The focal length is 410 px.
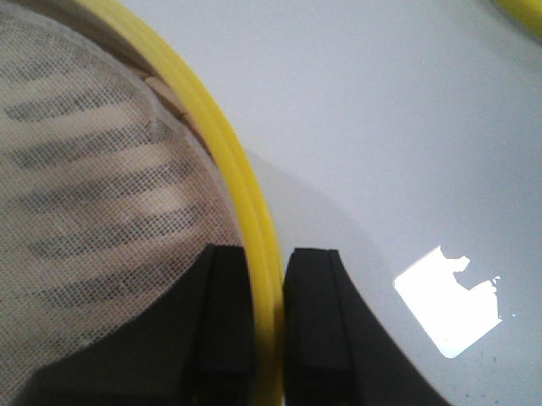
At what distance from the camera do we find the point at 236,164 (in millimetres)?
97

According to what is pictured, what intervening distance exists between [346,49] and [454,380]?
0.19 meters

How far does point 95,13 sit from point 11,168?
6.8 centimetres

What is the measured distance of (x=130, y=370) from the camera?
0.06m

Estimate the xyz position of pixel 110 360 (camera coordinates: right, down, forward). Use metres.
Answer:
(-0.026, 0.028, 0.066)

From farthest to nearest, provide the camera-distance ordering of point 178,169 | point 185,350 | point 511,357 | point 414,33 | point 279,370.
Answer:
point 414,33 > point 511,357 > point 178,169 > point 279,370 > point 185,350

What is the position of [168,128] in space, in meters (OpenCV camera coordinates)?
(-0.034, -0.019, 0.138)

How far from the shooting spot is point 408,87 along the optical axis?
0.771 feet

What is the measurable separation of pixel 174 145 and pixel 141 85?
0.02m

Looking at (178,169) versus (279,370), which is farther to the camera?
(178,169)

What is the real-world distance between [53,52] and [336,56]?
5.90 inches

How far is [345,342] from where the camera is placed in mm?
77

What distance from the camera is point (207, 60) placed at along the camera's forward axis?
0.772ft

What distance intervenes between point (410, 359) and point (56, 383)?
0.20 metres

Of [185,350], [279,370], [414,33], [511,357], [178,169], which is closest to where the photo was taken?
[185,350]

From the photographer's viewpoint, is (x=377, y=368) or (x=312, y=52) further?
(x=312, y=52)

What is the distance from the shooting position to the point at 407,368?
72mm

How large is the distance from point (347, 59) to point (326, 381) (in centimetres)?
19.8

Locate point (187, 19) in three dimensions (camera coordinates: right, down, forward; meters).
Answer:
(-0.048, -0.094, 0.238)

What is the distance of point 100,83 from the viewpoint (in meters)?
0.14

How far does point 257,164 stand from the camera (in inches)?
8.97

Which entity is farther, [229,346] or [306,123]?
[306,123]

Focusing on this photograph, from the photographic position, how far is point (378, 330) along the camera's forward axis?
0.268 ft
